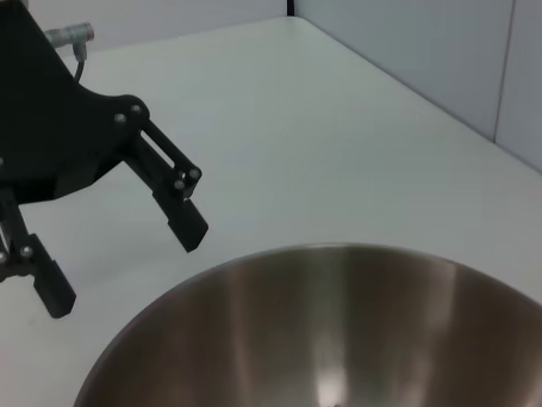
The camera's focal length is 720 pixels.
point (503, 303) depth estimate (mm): 347
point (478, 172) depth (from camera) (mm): 602
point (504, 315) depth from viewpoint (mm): 346
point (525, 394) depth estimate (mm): 338
